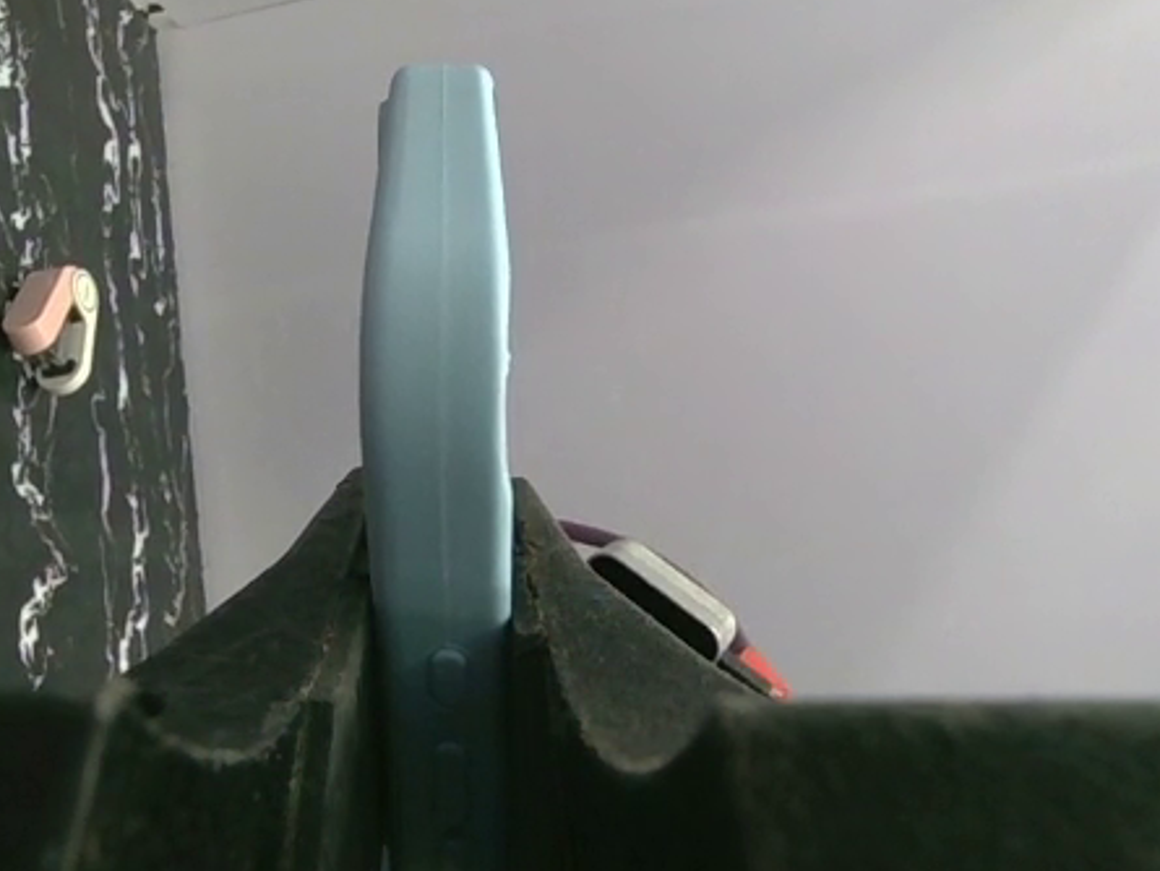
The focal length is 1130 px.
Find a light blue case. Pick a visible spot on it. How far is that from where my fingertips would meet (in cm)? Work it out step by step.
Where the fingertips would meet: at (441, 500), depth ~ 14.9 cm
Light blue case: at (436, 256), depth ~ 9.7 cm
Ahead = object depth - fingertip depth = 9.7 - 14.9 = -5.2 cm
Right of the fingertips ~ 0.0 cm
Down from the fingertips ~ -2.7 cm
Straight-line distance = sqrt(ahead**2 + right**2 + down**2) = sqrt((-5.2)**2 + 0.0**2 + (-2.7)**2) = 5.9 cm
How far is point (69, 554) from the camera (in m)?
0.583
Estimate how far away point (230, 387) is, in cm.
83.8
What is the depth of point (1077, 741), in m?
0.033
